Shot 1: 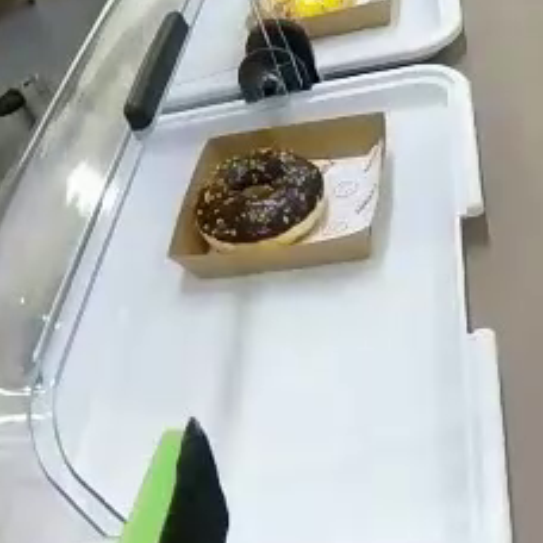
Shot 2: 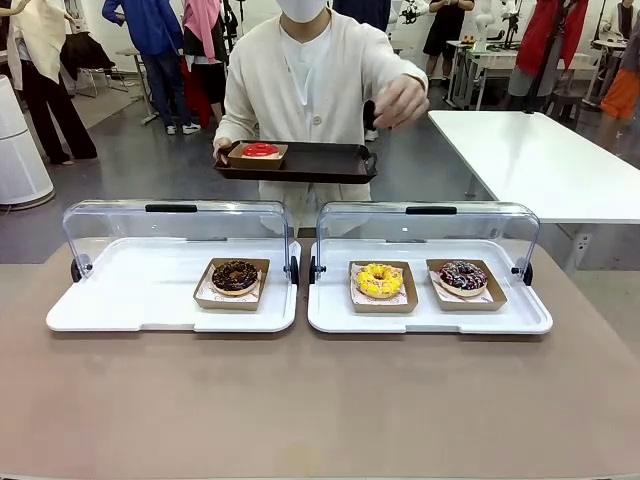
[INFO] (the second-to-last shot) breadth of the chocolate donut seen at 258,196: 9.1 cm
